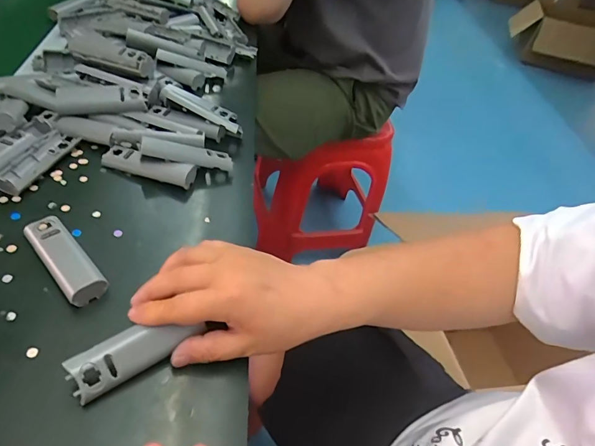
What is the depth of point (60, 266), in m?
0.356
